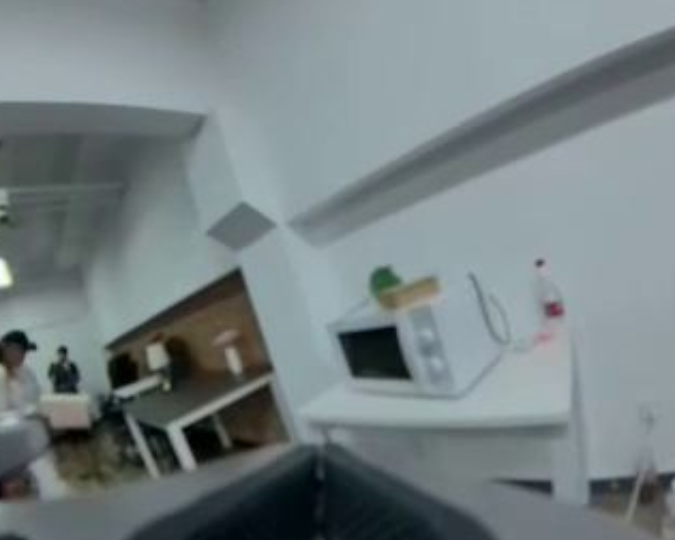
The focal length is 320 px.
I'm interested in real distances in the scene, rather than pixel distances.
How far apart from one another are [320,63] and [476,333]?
119.0cm

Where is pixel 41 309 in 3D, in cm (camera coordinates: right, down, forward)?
(-547.9, 66.0, 461.4)

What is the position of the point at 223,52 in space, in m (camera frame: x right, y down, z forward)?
(-0.627, -1.251, 1.597)

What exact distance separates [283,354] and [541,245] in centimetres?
127.8

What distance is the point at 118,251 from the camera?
3445 millimetres

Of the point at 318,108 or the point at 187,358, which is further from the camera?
the point at 187,358

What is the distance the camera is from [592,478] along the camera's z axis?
928 mm

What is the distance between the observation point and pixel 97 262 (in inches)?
168.79

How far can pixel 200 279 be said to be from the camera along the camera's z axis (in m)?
2.235

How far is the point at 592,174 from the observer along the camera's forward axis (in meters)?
0.863

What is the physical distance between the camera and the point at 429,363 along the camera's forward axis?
2.476ft

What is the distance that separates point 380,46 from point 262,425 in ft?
8.223

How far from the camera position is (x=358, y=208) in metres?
1.435

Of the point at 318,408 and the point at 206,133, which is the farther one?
the point at 206,133

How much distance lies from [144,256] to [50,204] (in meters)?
1.236

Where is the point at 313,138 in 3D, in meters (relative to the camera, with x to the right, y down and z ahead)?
(-0.096, -0.560, 1.320)

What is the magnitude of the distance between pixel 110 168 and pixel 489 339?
12.945 ft

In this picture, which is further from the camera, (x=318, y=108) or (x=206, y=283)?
(x=206, y=283)

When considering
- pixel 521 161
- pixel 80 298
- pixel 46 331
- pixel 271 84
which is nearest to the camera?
pixel 521 161

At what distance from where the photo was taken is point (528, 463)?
43.28 inches

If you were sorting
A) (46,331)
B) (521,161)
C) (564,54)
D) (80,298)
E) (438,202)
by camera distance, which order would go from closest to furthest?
(564,54) → (521,161) → (438,202) → (46,331) → (80,298)

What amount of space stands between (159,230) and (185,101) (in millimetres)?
1485

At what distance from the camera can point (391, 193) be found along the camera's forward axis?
1.323 m
